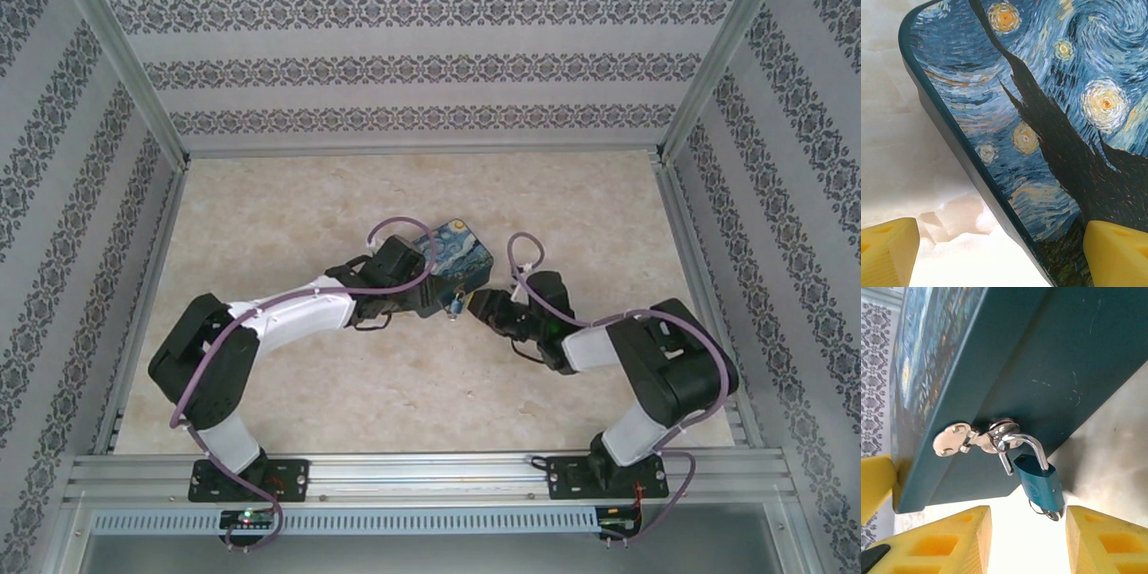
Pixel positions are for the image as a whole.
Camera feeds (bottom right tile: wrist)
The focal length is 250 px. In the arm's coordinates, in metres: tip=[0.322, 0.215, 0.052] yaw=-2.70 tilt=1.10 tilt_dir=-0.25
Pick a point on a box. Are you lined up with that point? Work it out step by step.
Box: pixel (1098, 350)
Spot straight below the gripper: (1103, 507)
Error right in the image ≈ 0.026 m
Error up in the image ≈ 0.059 m
Image right, in the arm's axes = (cos(yaw), sin(yaw)) = (cos(-2.70), sin(-2.70)) = (-0.904, -0.427)
Image up, in the arm's axes = (-sin(yaw), cos(yaw)) = (0.427, -0.904)
Move = error right × image right + error up × image up = 0.026 × (-0.904, -0.427) + 0.059 × (0.427, -0.904) = (0.002, -0.064) m
Goal = tip + move = (0.322, 0.215) + (0.002, -0.064) = (0.324, 0.151) m
Length of the move = √(0.002² + (-0.064)²) = 0.064 m
Lined up (within 0.02 m)? 0.064 ≥ 0.02, so no
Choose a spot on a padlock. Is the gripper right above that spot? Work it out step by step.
Padlock: pixel (1039, 483)
Spot straight below the gripper: (1103, 507)
Error right in the image ≈ -0.013 m
Error up in the image ≈ 0.010 m
Image right, in the arm's axes = (cos(yaw), sin(yaw)) = (cos(-2.70), sin(-2.70)) = (-0.904, -0.427)
Image up, in the arm's axes = (-sin(yaw), cos(yaw)) = (0.427, -0.904)
Move = error right × image right + error up × image up = -0.013 × (-0.904, -0.427) + 0.010 × (0.427, -0.904) = (0.016, -0.003) m
Goal = tip + move = (0.322, 0.215) + (0.016, -0.003) = (0.338, 0.212) m
Length of the move = √(0.016² + (-0.003)²) = 0.016 m
Lined up (within 0.02 m)? 0.016 < 0.02, so yes
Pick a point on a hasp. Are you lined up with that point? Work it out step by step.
Hasp: pixel (961, 439)
Spot straight below the gripper: (1103, 507)
Error right in the image ≈ -0.016 m
Error up in the image ≈ 0.029 m
Image right, in the arm's axes = (cos(yaw), sin(yaw)) = (cos(-2.70), sin(-2.70)) = (-0.904, -0.427)
Image up, in the arm's axes = (-sin(yaw), cos(yaw)) = (0.427, -0.904)
Move = error right × image right + error up × image up = -0.016 × (-0.904, -0.427) + 0.029 × (0.427, -0.904) = (0.027, -0.019) m
Goal = tip + move = (0.322, 0.215) + (0.027, -0.019) = (0.349, 0.196) m
Length of the move = √(0.027² + (-0.019)²) = 0.033 m
Lined up (within 0.02 m)? 0.033 ≥ 0.02, so no
